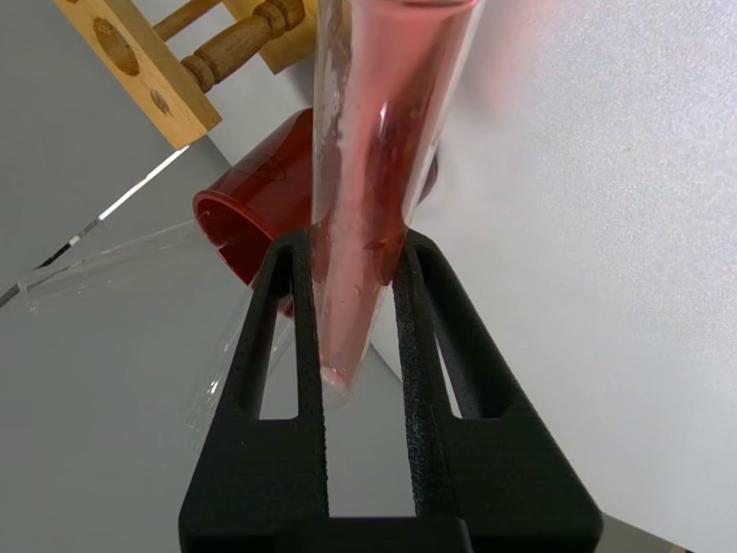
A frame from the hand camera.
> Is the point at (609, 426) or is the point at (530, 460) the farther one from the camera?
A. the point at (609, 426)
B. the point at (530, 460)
A
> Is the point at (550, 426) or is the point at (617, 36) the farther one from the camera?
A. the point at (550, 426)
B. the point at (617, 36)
A
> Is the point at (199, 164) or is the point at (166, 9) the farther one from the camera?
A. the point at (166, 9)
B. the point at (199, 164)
B
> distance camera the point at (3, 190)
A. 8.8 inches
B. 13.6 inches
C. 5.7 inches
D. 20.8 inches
B
